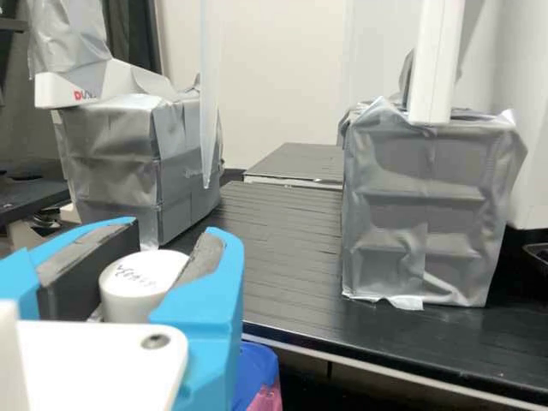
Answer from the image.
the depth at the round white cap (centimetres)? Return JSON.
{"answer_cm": 11.0}
